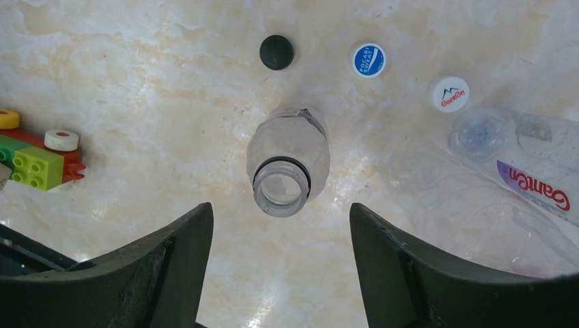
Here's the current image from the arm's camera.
> teleop check: sideways distance from claw to the blue cap at (x=369, y=58)?
7.2cm to the right
> Tell me the sideways distance I'd have to cover to line up with the bottle at (x=288, y=148).
0.3cm to the right
> Can you tell how far the black cap at (x=276, y=49) is from the camera?
25.8cm
> Fingertips to the white cap at (x=449, y=91): how far?
20.0cm
> Measured only along the gripper's pointing direction, how far away from the fingertips is the bottle at (x=288, y=148)?
2.9cm
> For the black cap at (x=276, y=49), what's the left/right correction for the gripper?
0.7cm to the left
